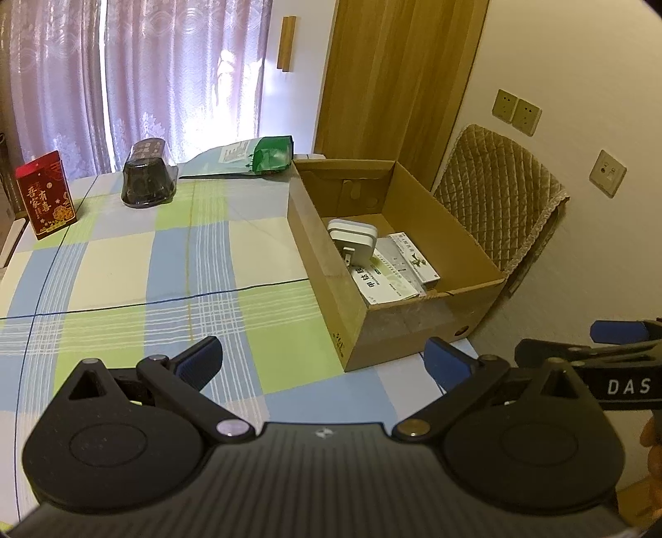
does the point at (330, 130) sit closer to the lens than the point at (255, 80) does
yes
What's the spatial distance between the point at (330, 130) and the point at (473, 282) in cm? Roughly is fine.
~59 cm
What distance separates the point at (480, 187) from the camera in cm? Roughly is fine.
~81 cm
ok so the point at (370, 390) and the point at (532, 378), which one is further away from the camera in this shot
the point at (370, 390)
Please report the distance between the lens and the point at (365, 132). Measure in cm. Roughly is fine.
~84 cm
